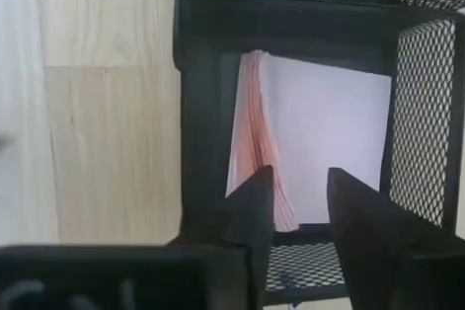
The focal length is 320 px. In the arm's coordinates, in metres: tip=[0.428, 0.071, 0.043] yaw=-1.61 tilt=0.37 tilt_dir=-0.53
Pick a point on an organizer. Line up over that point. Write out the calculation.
Organizer: pixel (403, 42)
Where the gripper would land: (279, 172)
Error right in the image ≈ 0.057 m
Error up in the image ≈ 0.058 m
Image right, in the arm's axes = (cos(yaw), sin(yaw)) = (cos(-1.61), sin(-1.61)) = (-0.039, -0.999)
Image up, in the arm's axes = (-sin(yaw), cos(yaw)) = (0.999, -0.039)
Move = error right * image right + error up * image up = 0.057 * (-0.039, -0.999) + 0.058 * (0.999, -0.039) = (0.056, -0.059) m
Target = tip + move = (0.428, 0.071) + (0.056, -0.059) = (0.484, 0.012) m
Distance to move = sqrt(0.056^2 + (-0.059)^2) = 0.081 m
Lined up before moving (within 0.02 m)? 0.081 >= 0.02, so no
